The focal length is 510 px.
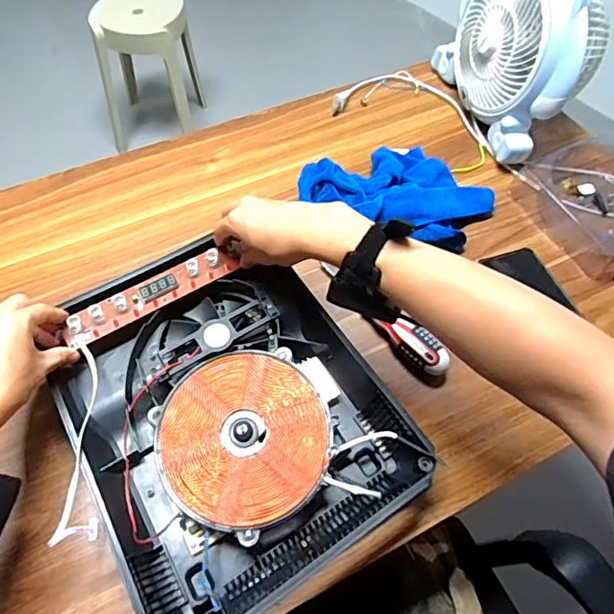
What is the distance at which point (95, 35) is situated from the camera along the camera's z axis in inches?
54.20

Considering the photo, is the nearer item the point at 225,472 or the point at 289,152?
the point at 225,472

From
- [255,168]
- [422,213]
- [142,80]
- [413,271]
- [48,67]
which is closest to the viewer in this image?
[413,271]

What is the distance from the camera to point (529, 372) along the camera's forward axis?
0.375 m

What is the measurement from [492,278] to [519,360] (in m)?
0.062

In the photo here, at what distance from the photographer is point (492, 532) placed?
76.1cm

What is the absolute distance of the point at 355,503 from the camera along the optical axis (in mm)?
484

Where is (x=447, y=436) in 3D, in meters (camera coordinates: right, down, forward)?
(0.140, 0.126, 0.541)

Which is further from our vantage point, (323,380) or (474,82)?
(474,82)

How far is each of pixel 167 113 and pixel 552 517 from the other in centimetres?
173.2

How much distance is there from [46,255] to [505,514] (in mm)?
705

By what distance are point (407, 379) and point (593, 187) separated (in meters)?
0.399

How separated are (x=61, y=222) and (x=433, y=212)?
0.473 metres

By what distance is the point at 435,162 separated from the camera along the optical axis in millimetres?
692

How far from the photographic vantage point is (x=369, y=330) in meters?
0.588

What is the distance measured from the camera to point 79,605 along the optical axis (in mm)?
453

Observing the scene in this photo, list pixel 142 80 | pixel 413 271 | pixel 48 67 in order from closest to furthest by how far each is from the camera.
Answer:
pixel 413 271
pixel 142 80
pixel 48 67

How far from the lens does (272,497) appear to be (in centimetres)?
45.3

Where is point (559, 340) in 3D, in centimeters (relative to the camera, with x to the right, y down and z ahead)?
(16.8, 2.0, 35.7)

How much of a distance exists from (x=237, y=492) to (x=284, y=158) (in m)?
0.466

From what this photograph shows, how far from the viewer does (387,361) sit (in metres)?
0.581

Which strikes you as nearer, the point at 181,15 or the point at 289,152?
the point at 289,152

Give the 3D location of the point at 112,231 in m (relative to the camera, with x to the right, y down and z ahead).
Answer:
(-0.252, -0.100, 0.644)
